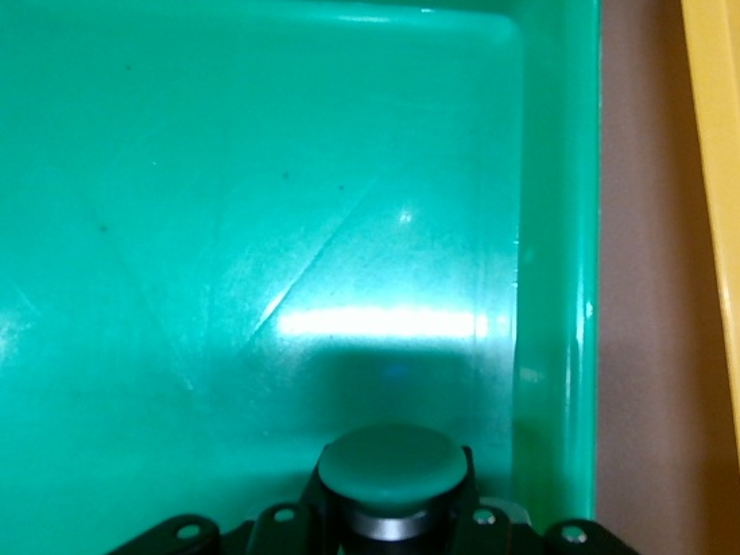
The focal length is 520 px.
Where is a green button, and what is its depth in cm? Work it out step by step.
Pixel: (391, 468)
Opposite edges: (318, 470), (465, 470)
Size in pixels = 465 - 318 = 147 px
True size: about 3.8 cm
Depth = focal length * true size / size in pixels = 520 * 3.8 / 147 = 13.4 cm
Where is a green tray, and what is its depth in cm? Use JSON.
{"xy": [298, 189], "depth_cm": 18.6}
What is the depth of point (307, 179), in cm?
18.7
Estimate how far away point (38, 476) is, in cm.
17.1
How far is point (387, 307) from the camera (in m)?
0.18
